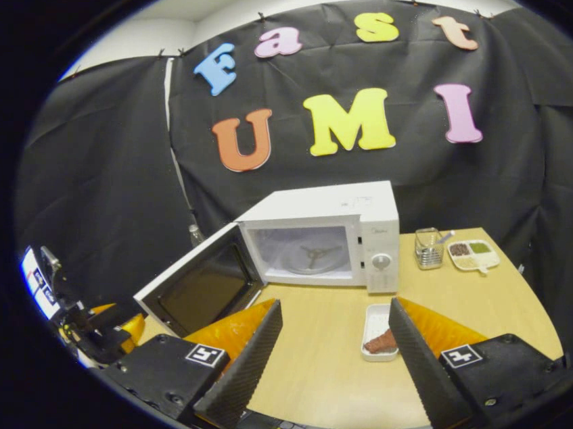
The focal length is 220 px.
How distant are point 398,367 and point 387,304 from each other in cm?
18.2

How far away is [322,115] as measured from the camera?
831 mm

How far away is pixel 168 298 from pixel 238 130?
883 millimetres

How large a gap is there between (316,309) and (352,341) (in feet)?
0.482

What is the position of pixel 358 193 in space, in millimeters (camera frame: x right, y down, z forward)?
(204, -70, 593)

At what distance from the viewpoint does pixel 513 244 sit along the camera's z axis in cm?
60.0

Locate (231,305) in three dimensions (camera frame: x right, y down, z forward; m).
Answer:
(-0.158, 0.267, 0.515)

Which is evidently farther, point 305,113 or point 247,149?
point 247,149

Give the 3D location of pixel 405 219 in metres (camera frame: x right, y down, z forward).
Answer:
(0.505, 0.022, 0.821)

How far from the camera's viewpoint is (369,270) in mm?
467

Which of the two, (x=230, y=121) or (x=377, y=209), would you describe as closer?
(x=377, y=209)

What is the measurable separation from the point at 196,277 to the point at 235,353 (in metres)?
0.409

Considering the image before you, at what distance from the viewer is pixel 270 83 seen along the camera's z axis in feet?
2.739

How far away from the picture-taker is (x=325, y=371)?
1.053 feet

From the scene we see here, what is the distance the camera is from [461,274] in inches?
17.19

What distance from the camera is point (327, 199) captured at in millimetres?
594

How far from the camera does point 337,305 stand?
50.7 cm

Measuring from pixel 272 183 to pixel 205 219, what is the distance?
50.2cm

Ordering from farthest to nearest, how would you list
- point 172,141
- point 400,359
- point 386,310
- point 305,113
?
point 172,141 → point 305,113 → point 386,310 → point 400,359

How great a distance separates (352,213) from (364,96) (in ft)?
2.116

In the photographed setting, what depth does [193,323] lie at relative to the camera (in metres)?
0.392

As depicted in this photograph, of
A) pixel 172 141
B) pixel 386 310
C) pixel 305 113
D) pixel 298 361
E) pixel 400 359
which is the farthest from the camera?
pixel 172 141
